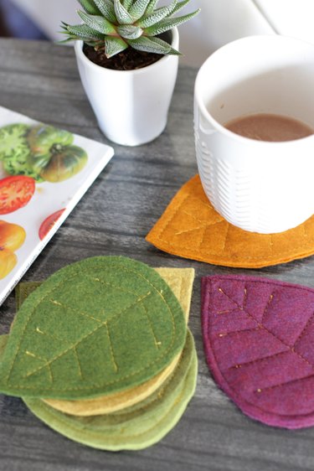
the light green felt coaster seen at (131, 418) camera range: 0.55m.
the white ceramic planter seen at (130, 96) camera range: 0.66m.
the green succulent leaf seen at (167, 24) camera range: 0.64m.
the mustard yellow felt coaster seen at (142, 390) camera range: 0.55m.
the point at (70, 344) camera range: 0.57m.
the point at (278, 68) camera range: 0.63m.
